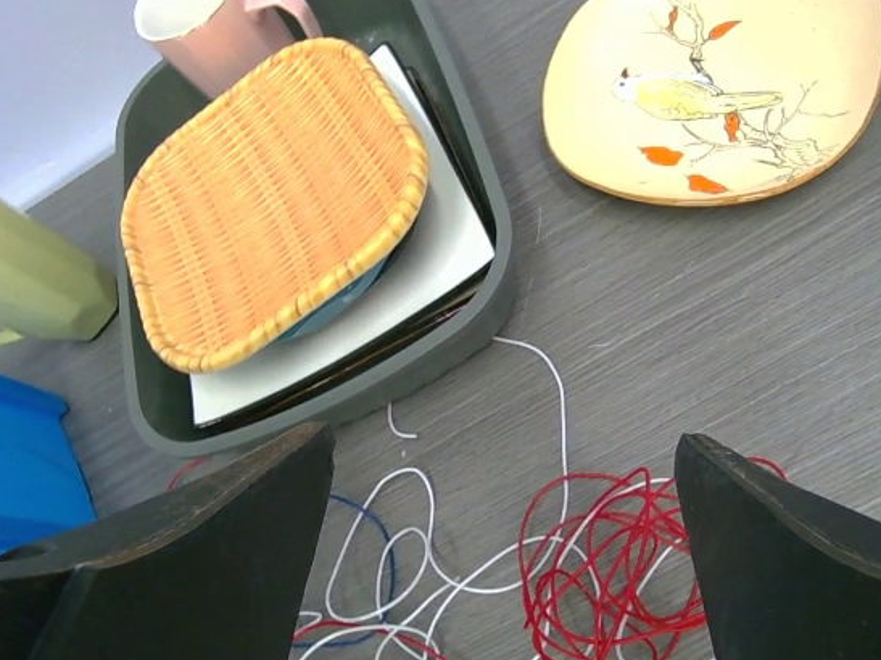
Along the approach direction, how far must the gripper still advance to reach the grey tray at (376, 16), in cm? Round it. ~43 cm.
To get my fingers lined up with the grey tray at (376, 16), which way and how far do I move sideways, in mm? 103 mm to the left.
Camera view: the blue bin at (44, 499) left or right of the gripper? Left.
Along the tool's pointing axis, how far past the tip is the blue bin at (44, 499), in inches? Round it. ~4 in.
